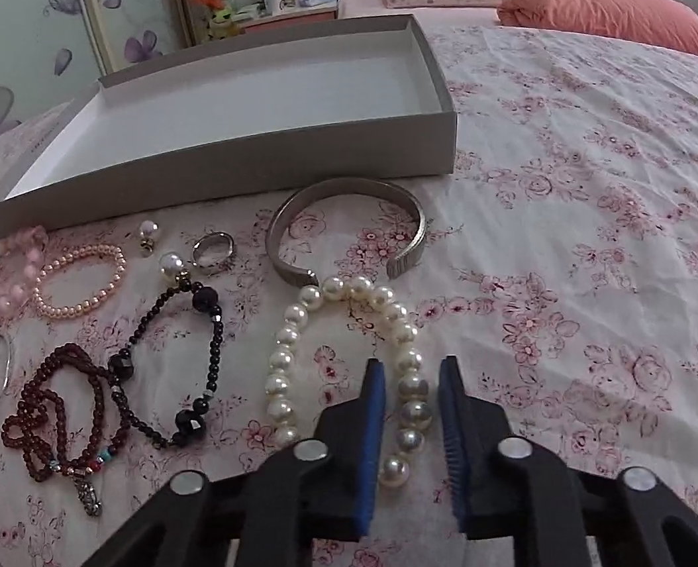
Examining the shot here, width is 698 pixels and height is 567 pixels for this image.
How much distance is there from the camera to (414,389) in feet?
0.397

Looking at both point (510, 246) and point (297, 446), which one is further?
point (510, 246)

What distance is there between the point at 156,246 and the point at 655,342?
22.5 cm

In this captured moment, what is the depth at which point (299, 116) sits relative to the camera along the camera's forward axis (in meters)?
0.250

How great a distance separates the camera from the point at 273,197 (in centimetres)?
20.0

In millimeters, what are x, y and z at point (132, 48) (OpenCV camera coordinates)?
(-991, -986, 1382)

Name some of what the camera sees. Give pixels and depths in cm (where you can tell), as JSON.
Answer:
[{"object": "dark red bead string", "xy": [42, 402]}, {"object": "empty grey tray", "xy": [214, 183], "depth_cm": 19.5}, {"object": "ring", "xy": [212, 250]}, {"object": "white pearl bracelet", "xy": [281, 369]}, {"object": "metal cuff", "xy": [347, 190], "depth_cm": 19.2}, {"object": "black bead bracelet", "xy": [195, 415]}]

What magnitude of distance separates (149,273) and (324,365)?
102 mm

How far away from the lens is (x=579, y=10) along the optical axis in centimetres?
79.9

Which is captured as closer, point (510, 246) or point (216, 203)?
point (510, 246)

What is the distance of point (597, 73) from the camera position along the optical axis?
10.61 inches

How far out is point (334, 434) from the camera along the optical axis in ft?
0.286

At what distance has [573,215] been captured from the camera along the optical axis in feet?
0.540

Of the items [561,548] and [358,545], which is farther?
[358,545]

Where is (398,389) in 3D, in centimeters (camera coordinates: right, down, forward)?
(1.5, 3.3, 12.3)

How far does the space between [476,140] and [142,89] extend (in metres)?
0.325

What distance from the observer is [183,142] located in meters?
0.256
